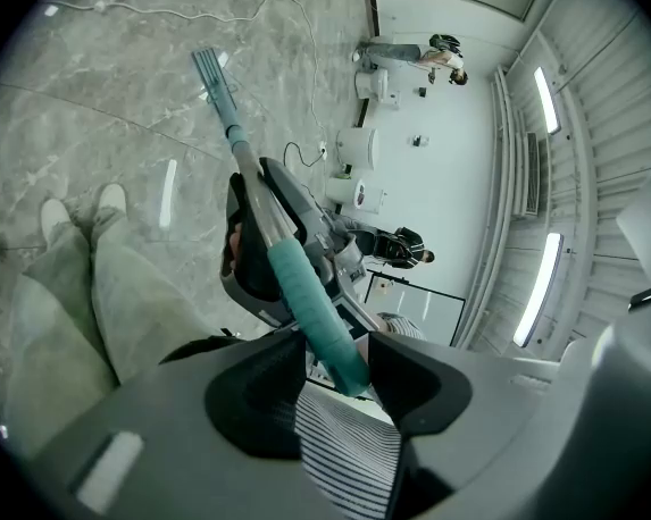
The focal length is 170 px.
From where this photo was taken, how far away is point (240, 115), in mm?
approximately 645 millimetres
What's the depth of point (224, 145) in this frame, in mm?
approximately 654 millimetres
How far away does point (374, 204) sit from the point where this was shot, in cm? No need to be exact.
approximately 225 centimetres
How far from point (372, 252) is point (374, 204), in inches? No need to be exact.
approximately 32 inches
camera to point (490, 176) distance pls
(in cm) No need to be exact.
approximately 184 centimetres
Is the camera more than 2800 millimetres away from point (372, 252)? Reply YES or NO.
NO
